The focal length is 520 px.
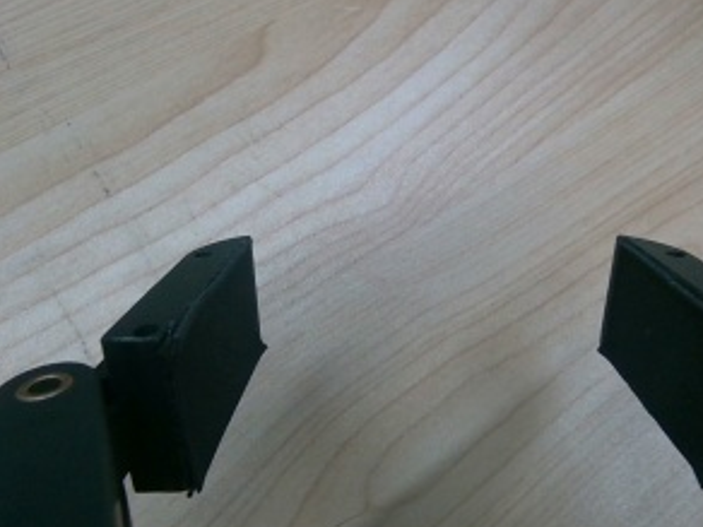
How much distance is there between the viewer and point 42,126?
0.152 m

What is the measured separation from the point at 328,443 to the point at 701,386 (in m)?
0.073

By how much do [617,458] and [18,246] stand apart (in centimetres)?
15.1

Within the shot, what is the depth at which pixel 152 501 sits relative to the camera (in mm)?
111

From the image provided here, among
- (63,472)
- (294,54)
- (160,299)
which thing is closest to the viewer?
(63,472)

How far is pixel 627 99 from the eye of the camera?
0.149 m

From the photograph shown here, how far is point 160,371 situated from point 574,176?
0.116 meters

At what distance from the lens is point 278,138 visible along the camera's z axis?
0.148 metres

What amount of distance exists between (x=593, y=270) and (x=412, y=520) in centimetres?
7.4

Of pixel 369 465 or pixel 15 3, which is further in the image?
pixel 15 3

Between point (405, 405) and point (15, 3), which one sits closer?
point (405, 405)

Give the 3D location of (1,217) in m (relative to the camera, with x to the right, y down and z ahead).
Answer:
(-0.089, -0.012, 0.141)

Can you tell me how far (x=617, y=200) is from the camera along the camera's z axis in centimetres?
13.5

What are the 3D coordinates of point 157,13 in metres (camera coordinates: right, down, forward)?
(-0.061, -0.079, 0.170)

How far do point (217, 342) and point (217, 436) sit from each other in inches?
0.59

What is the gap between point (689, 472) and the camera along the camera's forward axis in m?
0.107

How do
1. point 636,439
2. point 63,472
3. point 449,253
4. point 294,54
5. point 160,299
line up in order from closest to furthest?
1. point 63,472
2. point 160,299
3. point 636,439
4. point 449,253
5. point 294,54

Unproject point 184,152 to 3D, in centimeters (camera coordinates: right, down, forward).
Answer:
(-4.5, -3.0, 14.7)

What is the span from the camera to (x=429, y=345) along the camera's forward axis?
0.122 meters

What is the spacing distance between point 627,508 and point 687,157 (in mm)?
96

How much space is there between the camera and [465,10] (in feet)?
0.545

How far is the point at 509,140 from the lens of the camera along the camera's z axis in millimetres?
145

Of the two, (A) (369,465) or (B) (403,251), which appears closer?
(A) (369,465)
